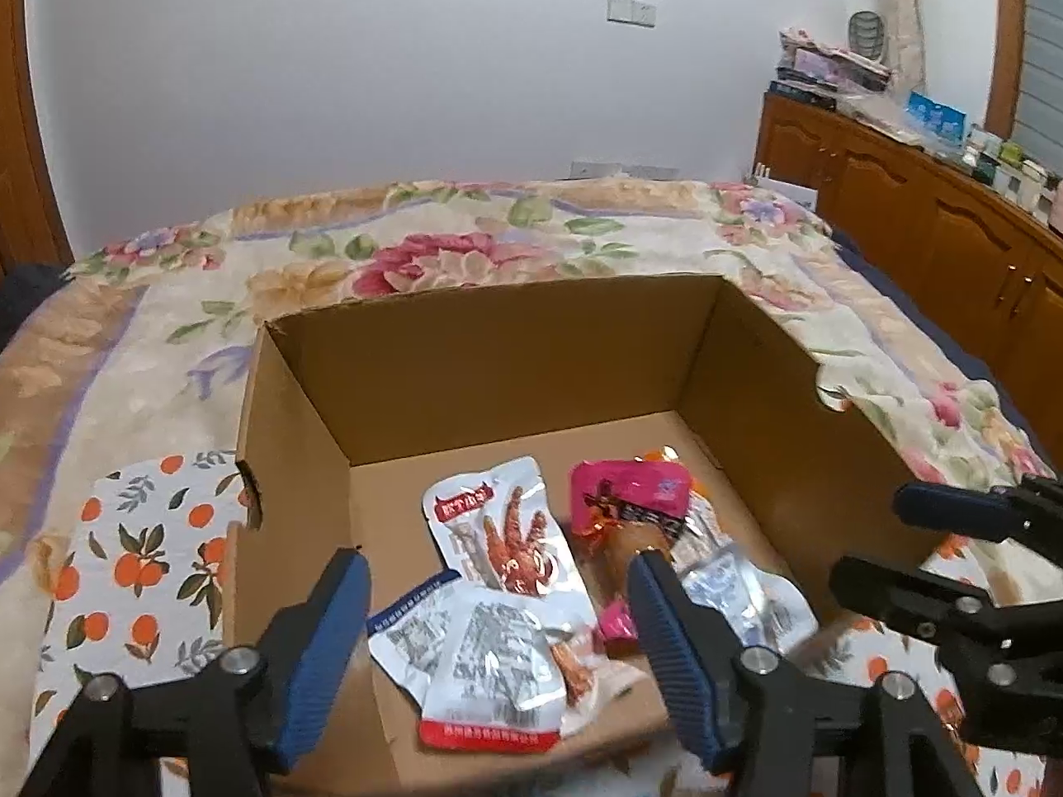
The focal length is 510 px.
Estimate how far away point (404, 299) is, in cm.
28.0
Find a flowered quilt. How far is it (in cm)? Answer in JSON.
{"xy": [131, 367], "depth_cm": 44.5}
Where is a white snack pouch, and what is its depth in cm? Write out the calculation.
Pixel: (493, 527)
Opposite edges: (462, 574), (562, 535)
Size in pixels = √((562 - 462)² + (574 - 535)²) = 107 px
Physical size ≈ 6.3 cm
Depth = focal length · physical size / size in pixels = 510 · 6.3 / 107 = 30.0 cm
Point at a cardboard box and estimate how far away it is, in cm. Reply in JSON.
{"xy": [388, 397], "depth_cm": 32.0}
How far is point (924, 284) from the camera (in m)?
1.019
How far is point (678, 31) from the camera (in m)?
1.258
